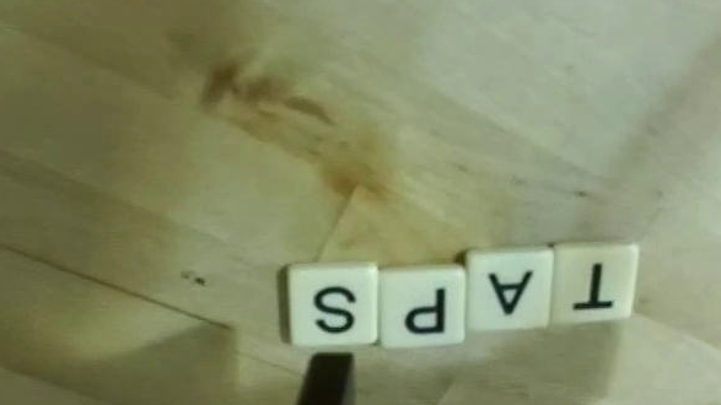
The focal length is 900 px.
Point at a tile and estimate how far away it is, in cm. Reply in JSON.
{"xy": [506, 270], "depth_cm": 19.2}
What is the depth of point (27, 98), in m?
0.165
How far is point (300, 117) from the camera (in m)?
0.174
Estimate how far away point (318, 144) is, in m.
0.177
